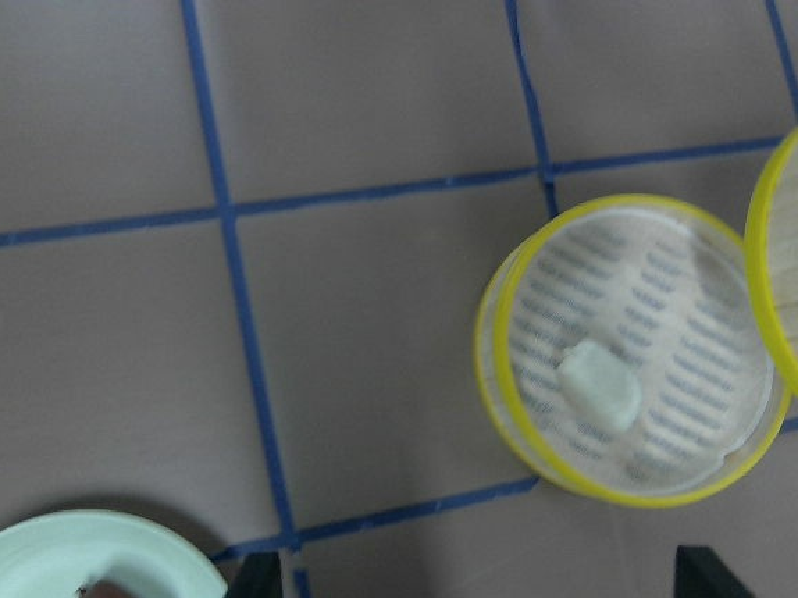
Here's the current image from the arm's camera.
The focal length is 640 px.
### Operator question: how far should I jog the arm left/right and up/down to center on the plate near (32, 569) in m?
left 0.268, down 0.122

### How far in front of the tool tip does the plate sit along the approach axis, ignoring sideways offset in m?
0.242

